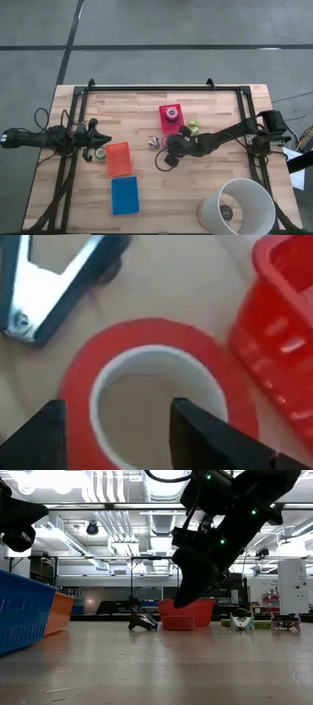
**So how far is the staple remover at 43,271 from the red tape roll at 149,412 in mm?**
62 mm

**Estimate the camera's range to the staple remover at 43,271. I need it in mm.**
146 mm

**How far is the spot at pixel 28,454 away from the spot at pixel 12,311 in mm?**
81 mm

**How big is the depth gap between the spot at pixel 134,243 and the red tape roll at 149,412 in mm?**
24 mm

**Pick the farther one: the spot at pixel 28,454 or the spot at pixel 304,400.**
the spot at pixel 304,400

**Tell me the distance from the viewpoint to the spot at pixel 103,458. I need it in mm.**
124 mm

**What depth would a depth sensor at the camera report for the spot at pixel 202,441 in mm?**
86 mm

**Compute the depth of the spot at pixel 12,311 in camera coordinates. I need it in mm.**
141 mm

